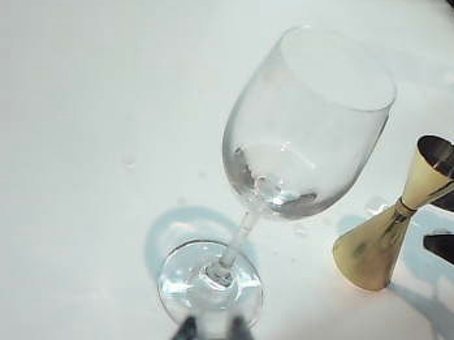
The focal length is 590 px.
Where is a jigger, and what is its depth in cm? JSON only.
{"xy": [366, 253], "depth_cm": 45.2}
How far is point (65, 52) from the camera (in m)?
0.527
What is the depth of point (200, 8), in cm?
67.0
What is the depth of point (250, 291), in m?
0.412
